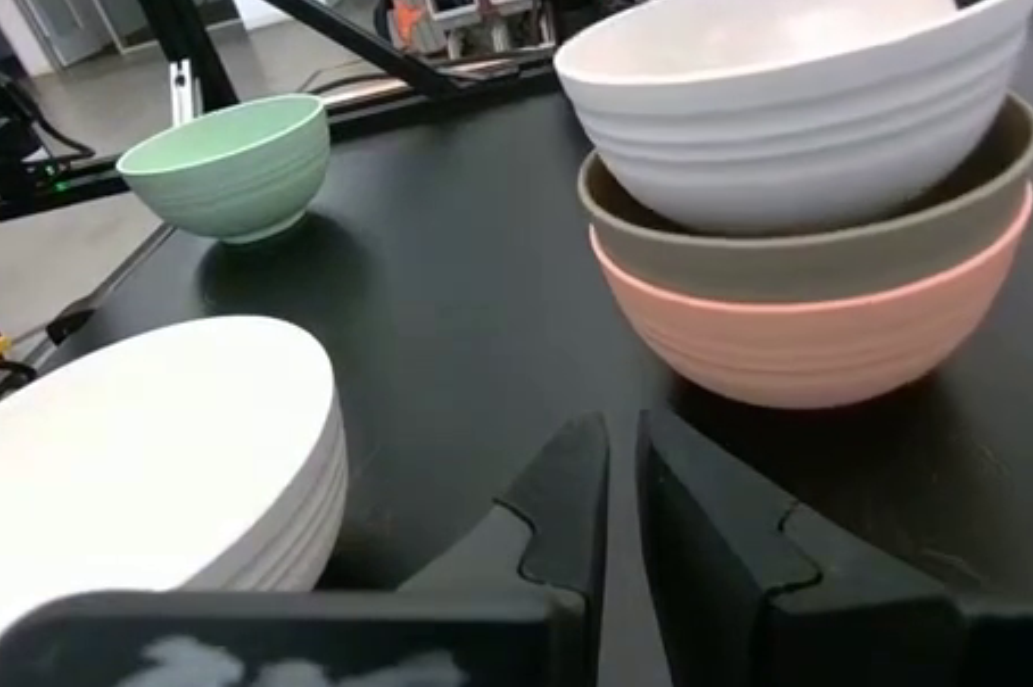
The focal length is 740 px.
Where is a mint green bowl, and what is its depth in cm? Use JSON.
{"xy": [228, 174], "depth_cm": 48.0}
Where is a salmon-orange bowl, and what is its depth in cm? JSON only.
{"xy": [783, 356], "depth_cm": 23.0}
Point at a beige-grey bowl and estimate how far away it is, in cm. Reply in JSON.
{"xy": [865, 260], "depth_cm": 20.5}
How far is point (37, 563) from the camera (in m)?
0.25
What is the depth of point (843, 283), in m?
0.21
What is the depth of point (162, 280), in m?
0.54
